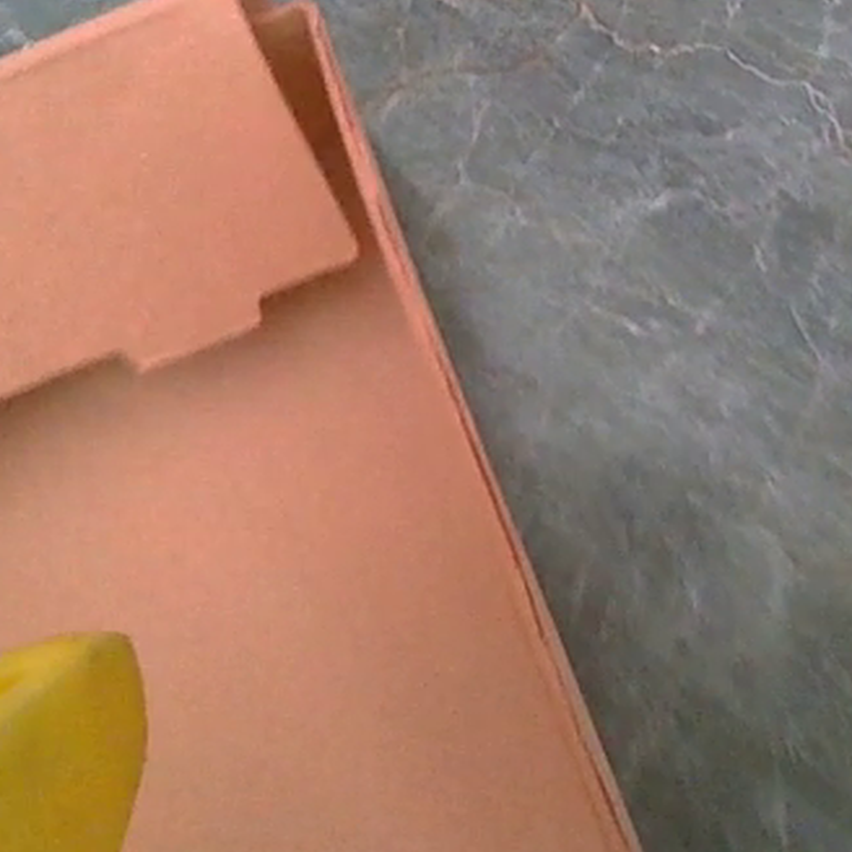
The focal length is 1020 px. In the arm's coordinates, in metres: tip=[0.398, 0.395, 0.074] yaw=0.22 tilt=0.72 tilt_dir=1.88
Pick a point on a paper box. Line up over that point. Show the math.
Paper box: at (79, 357)
Spot straight below the gripper: (584, 634)
Gap right in the picture: about -0.065 m
Gap up in the picture: about 0.036 m
Picture right, in the arm's axes = (cos(yaw), sin(yaw)) = (cos(0.22), sin(0.22)) = (0.976, 0.218)
Picture up, in the arm's axes = (-sin(yaw), cos(yaw)) = (-0.218, 0.976)
Move = gap right * picture right + gap up * picture up = -0.065 * (0.976, 0.218) + 0.036 * (-0.218, 0.976) = (-0.071, 0.021) m
Goal = tip + move = (0.398, 0.395) + (-0.071, 0.021) = (0.327, 0.416) m
Length of the move = sqrt((-0.071)^2 + 0.021^2) = 0.074 m
Lined up already (within 0.02 m)? 0.074 >= 0.02, so no
